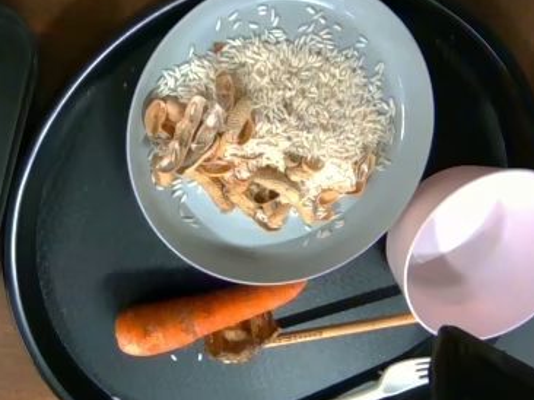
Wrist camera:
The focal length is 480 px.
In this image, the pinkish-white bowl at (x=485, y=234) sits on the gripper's right.
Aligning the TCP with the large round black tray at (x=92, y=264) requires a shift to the left.
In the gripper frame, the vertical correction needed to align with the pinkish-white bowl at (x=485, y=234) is 110 mm down.
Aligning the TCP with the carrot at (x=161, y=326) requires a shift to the left.
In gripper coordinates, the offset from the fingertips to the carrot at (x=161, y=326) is 27 mm left, 137 mm down and 157 mm forward.
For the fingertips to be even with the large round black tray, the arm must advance 182 mm.
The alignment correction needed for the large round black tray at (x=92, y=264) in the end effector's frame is 72 mm left and 108 mm down.
